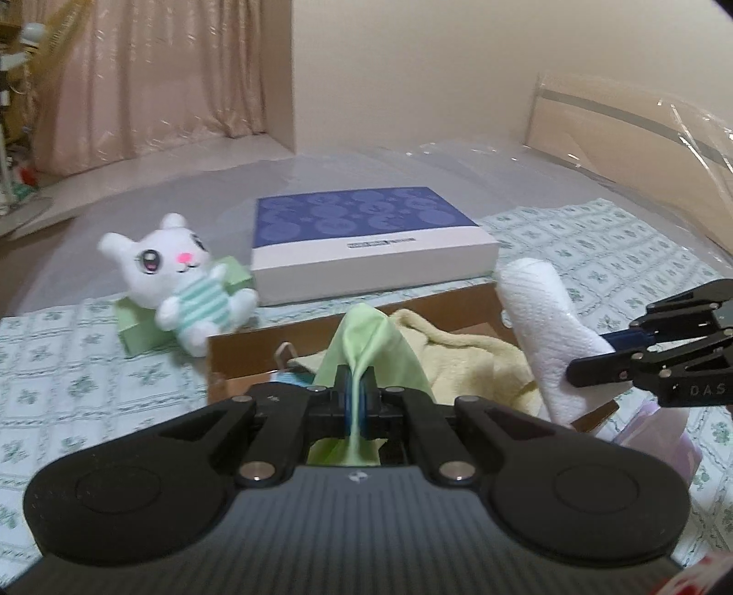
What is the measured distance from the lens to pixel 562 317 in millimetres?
186

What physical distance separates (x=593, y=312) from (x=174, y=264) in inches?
22.38

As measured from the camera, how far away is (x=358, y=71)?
41.93 inches

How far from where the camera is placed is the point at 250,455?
6.2cm

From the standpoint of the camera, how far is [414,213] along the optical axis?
555 mm

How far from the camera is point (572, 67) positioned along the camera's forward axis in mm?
1354

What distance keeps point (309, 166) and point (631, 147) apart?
134.1 centimetres

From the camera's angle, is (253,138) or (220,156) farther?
(253,138)

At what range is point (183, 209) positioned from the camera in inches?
28.58

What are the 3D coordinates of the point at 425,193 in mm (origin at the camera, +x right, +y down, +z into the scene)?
(134, -191, 650)

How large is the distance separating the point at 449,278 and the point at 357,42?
3.362ft

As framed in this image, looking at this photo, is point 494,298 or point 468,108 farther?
point 468,108

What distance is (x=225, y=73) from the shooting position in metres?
1.412

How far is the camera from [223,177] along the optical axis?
3.024ft

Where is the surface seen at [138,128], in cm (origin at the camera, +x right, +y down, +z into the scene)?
(-116.3, -85.6, 138.2)

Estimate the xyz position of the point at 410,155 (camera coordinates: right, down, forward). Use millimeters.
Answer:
(182, -465, 1107)

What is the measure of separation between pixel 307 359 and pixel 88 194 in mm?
1324

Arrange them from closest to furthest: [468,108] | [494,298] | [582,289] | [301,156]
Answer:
1. [494,298]
2. [582,289]
3. [301,156]
4. [468,108]

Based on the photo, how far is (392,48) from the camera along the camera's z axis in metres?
1.054

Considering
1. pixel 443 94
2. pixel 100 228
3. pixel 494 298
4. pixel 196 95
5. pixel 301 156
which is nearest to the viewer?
pixel 494 298

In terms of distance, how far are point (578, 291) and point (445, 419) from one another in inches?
20.46

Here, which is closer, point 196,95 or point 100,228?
point 100,228

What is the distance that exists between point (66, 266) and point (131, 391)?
43.7 centimetres
